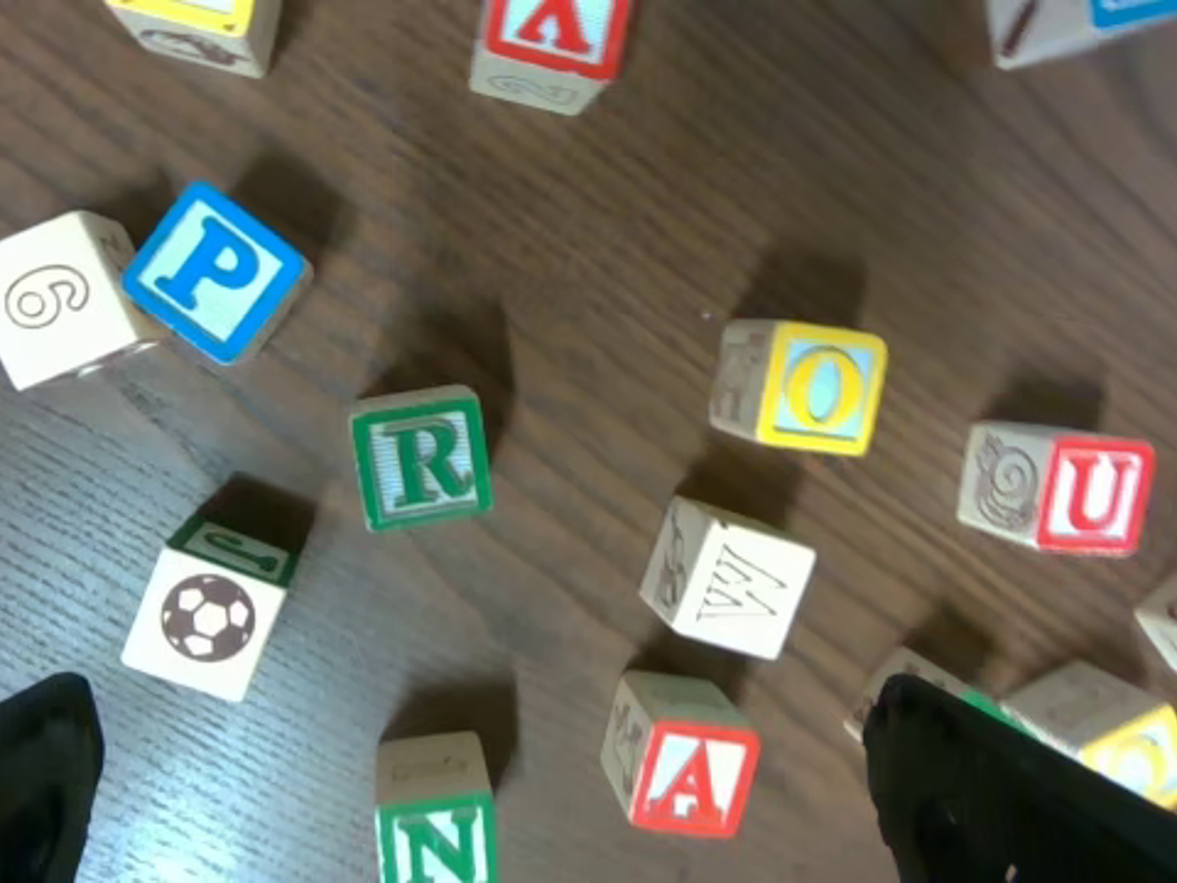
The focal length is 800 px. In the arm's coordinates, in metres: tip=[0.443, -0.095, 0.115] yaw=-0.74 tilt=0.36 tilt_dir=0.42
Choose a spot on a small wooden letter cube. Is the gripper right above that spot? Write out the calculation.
Small wooden letter cube: at (435, 788)
Spot straight below the gripper: (415, 535)
Offset right in the picture ≈ 0.005 m
Offset up in the picture ≈ -0.067 m
Picture right, in the arm's axes = (cos(yaw), sin(yaw)) = (cos(-0.74), sin(-0.74)) = (0.738, -0.674)
Picture up, in the arm's axes = (-sin(yaw), cos(yaw)) = (0.674, 0.738)
Move = offset right · picture right + offset up · picture up = 0.005 · (0.738, -0.674) + (-0.067) · (0.674, 0.738) = (-0.041, -0.053) m
Target = tip + move = (0.443, -0.095) + (-0.041, -0.053) = (0.402, -0.148) m
Length of the move = √((-0.041)² + (-0.053)²) = 0.067 m
Lined up (within 0.02 m)? 0.067 ≥ 0.02, so no
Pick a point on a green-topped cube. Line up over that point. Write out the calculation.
Green-topped cube: at (418, 437)
Spot straight below the gripper: (415, 535)
Offset right in the picture ≈ 0.000 m
Offset up in the picture ≈ 0.023 m
Picture right, in the arm's axes = (cos(yaw), sin(yaw)) = (cos(-0.74), sin(-0.74)) = (0.738, -0.674)
Picture up, in the arm's axes = (-sin(yaw), cos(yaw)) = (0.674, 0.738)
Move = offset right · picture right + offset up · picture up = 0.000 · (0.738, -0.674) + 0.023 · (0.674, 0.738) = (0.016, 0.017) m
Target = tip + move = (0.443, -0.095) + (0.016, 0.017) = (0.459, -0.078) m
Length of the move = √(0.016² + 0.017²) = 0.023 m
Lined up to begin with (within 0.02 m)? 0.023 ≥ 0.02, so no
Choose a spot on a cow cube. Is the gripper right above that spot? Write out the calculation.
Cow cube: at (680, 744)
Spot straight below the gripper: (415, 535)
Offset right in the picture ≈ 0.067 m
Offset up in the picture ≈ -0.057 m
Picture right, in the arm's axes = (cos(yaw), sin(yaw)) = (cos(-0.74), sin(-0.74)) = (0.738, -0.674)
Picture up, in the arm's axes = (-sin(yaw), cos(yaw)) = (0.674, 0.738)
Move = offset right · picture right + offset up · picture up = 0.067 · (0.738, -0.674) + (-0.057) · (0.674, 0.738) = (0.011, -0.087) m
Target = tip + move = (0.443, -0.095) + (0.011, -0.087) = (0.454, -0.182) m
Length of the move = √(0.011² + (-0.087)²) = 0.088 m
Lined up (within 0.02 m)? 0.088 ≥ 0.02, so no
